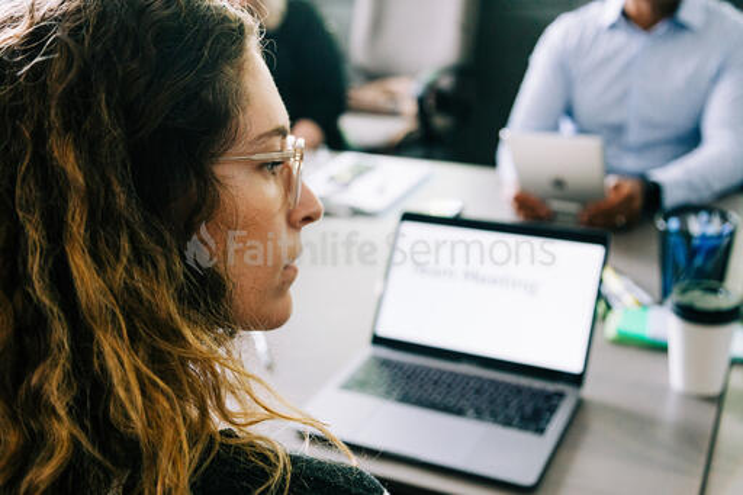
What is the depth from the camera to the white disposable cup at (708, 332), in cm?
101.4
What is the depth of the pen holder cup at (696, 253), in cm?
125.3
